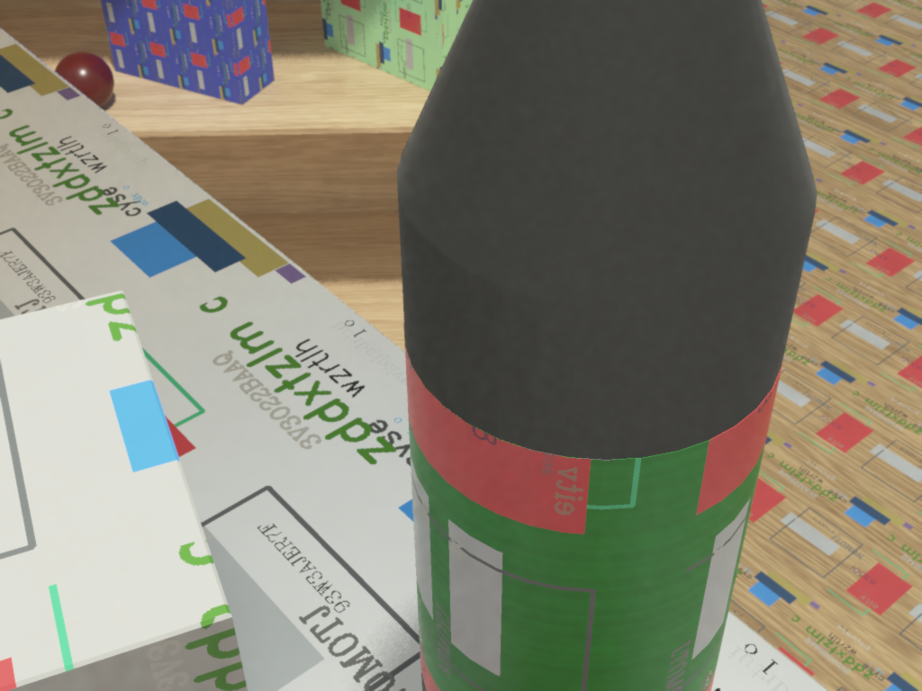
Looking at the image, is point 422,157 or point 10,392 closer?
point 422,157

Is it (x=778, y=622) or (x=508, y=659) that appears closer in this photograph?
(x=508, y=659)

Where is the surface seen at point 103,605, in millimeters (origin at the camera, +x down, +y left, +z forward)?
(60, 82, 278)

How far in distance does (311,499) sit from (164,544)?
0.122 m

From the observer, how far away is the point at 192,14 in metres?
1.161

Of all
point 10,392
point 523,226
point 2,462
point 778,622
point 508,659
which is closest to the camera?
point 523,226

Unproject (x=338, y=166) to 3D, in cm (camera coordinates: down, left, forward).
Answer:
(-22.3, 15.4, 151.8)

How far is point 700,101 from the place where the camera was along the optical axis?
186mm

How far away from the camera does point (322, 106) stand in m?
1.199

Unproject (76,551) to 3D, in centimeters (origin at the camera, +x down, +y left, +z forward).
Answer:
(4.9, 9.2, 29.0)

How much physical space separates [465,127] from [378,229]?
1342 mm

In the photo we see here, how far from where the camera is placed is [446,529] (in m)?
0.251

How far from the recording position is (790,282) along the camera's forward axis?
0.694 feet

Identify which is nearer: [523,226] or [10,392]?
[523,226]

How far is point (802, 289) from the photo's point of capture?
6.247ft

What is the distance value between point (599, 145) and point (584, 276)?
0.068 ft

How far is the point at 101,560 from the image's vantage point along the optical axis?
11.33 inches

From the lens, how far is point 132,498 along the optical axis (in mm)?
303

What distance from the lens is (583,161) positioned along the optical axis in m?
0.188

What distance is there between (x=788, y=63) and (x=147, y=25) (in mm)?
1627

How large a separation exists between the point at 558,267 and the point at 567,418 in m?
0.031

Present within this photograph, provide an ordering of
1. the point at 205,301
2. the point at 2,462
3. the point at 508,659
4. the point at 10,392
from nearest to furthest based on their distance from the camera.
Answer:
the point at 508,659, the point at 2,462, the point at 10,392, the point at 205,301

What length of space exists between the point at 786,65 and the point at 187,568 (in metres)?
2.382
